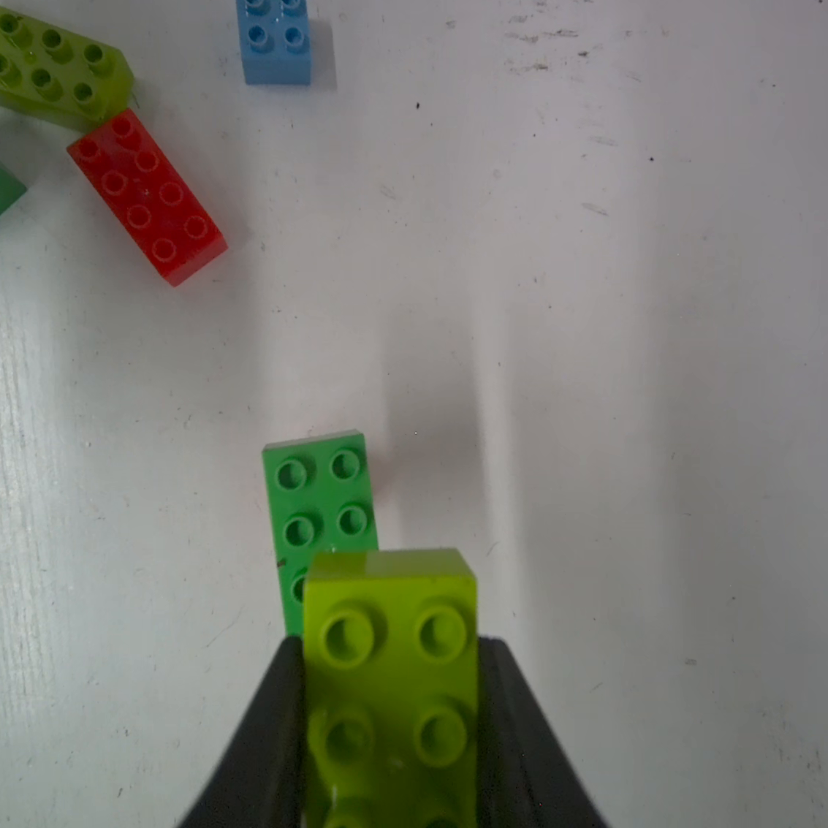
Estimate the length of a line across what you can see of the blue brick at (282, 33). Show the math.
Real span ≈ 3.1 cm
Endpoints: (239, 37), (308, 32)
Apparent span = √((308 − 239)² + (37 − 32)²) = 69 px
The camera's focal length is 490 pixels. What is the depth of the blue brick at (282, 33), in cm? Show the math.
Distance = focal length × real span ÷ apparent span = 490 × 3.1 ÷ 69 = 22.0 cm
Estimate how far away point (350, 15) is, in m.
0.252
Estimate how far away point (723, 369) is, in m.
0.300
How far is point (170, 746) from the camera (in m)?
0.233
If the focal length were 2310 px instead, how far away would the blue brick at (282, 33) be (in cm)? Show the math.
Distance = focal length × real span ÷ apparent span = 2310 × 3.1 ÷ 69 = 103.8 cm
